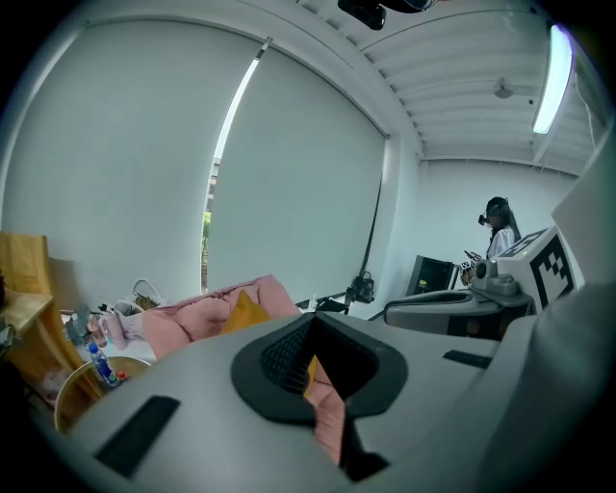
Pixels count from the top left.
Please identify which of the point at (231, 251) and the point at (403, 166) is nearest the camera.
The point at (231, 251).

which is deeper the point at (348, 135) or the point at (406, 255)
The point at (406, 255).

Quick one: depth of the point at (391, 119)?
About 1.52 m.

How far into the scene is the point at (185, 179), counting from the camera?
About 0.63 m.

